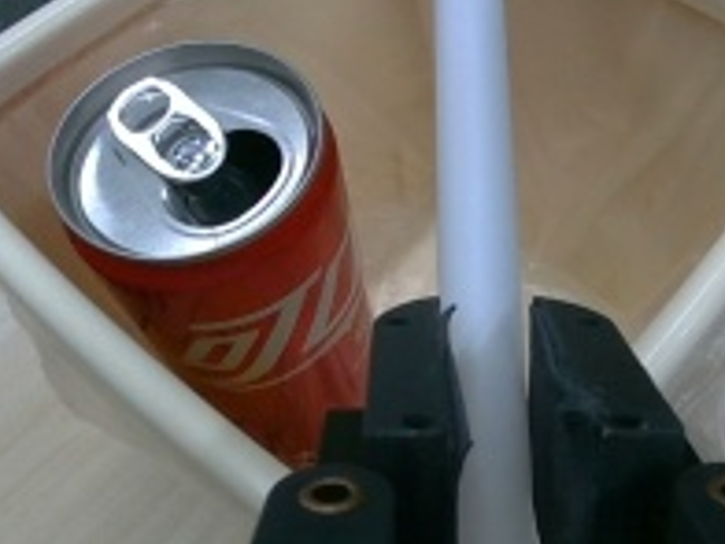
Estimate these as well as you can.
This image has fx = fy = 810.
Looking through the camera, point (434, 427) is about 3 in away.
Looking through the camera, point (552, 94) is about 10 in away.
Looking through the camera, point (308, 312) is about 7 in away.
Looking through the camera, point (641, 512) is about 3 in away.
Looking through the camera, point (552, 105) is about 10 in away.
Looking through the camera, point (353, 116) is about 11 in away.
